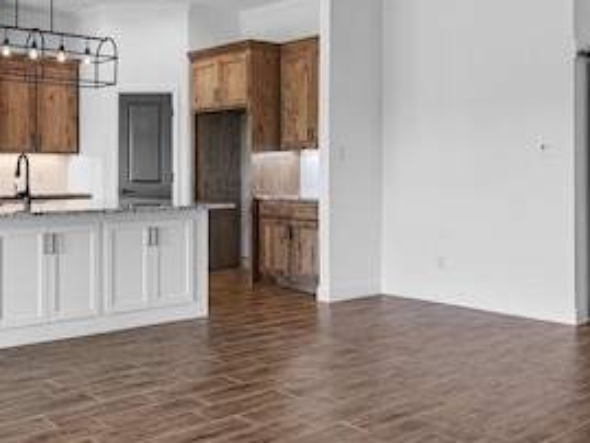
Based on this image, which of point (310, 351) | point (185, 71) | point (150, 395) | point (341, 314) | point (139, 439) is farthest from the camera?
point (185, 71)

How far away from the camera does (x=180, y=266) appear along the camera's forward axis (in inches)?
237

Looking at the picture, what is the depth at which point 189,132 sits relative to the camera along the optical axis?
8541 millimetres

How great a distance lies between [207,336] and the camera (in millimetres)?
5555

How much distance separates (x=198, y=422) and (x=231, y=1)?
585 cm

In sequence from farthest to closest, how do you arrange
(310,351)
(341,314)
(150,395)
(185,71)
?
(185,71), (341,314), (310,351), (150,395)

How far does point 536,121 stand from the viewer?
631 cm

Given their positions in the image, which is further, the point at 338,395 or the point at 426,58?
the point at 426,58

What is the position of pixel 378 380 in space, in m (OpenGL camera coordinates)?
(0.46, -0.89, -4.50)

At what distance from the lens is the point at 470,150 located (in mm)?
6770

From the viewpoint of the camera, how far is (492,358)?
200 inches

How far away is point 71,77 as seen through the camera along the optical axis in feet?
28.6

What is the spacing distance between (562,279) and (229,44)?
4.07 m

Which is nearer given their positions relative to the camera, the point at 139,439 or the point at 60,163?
the point at 139,439

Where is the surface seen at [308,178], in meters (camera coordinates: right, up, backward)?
(0.13, 0.48, -8.43)

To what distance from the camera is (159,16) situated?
860cm

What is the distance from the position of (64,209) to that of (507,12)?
3.94 meters

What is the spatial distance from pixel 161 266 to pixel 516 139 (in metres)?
3.08

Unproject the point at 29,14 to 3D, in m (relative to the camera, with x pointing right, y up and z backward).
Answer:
(-3.12, 2.44, -8.61)

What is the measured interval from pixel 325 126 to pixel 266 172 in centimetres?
179

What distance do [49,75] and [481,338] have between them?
5.64m

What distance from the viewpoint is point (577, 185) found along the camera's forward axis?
6183mm

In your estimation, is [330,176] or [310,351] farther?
[330,176]
